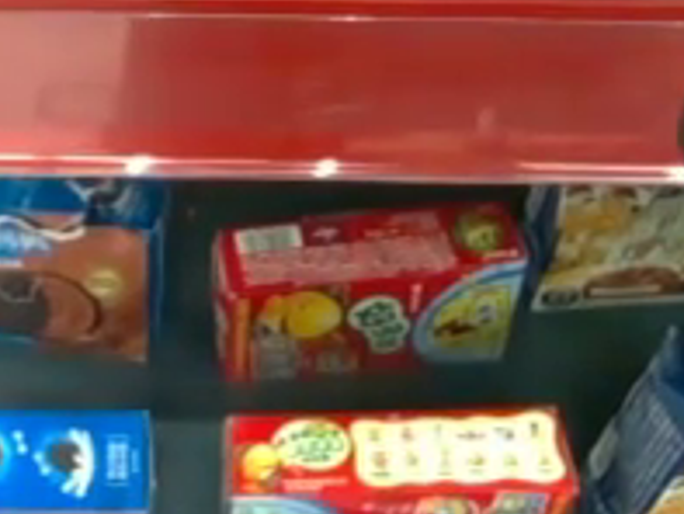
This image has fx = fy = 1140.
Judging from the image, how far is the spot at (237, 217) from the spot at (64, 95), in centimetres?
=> 34.5 cm.
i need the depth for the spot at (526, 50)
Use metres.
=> 0.228 m.
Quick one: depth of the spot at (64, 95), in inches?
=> 8.8 in.
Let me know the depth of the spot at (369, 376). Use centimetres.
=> 59.5 cm.
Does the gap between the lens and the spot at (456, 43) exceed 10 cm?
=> Yep.
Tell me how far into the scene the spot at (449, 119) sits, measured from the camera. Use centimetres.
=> 23.5 cm.
